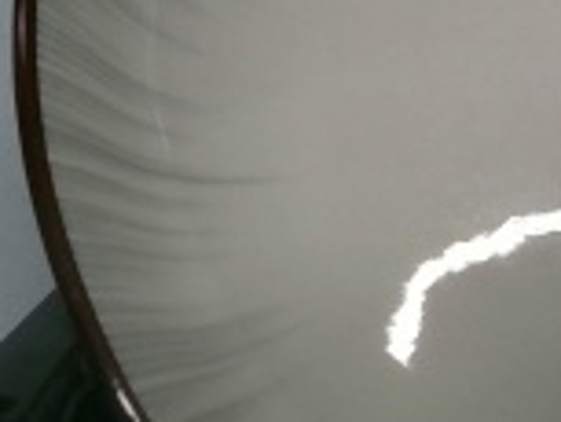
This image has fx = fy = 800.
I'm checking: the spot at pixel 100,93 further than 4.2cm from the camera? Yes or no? yes
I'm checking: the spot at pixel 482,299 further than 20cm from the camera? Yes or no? no
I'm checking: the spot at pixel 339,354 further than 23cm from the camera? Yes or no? no
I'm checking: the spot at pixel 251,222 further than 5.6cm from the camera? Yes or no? yes
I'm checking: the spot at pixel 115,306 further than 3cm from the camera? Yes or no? yes
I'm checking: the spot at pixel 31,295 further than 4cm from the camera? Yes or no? yes
